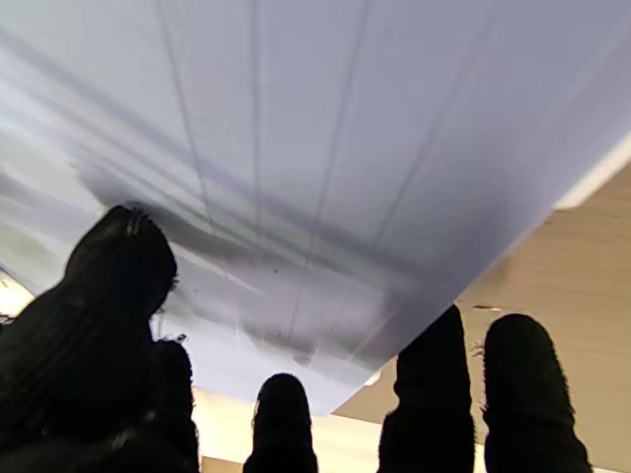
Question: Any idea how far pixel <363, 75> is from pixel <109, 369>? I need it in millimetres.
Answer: 54 millimeters

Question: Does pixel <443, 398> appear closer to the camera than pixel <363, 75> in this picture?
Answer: no

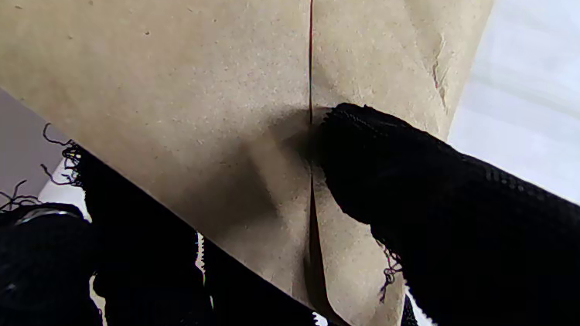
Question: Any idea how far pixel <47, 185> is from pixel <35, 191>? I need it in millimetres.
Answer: 18 millimeters

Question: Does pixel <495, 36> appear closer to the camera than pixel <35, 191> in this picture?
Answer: no

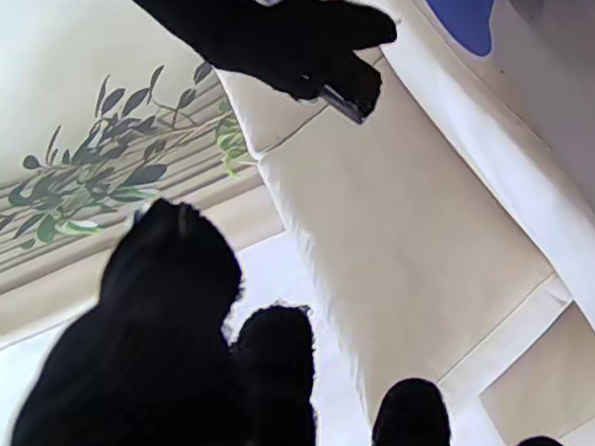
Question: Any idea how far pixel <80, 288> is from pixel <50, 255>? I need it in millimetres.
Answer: 77 millimeters

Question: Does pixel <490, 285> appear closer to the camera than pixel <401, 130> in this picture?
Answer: yes

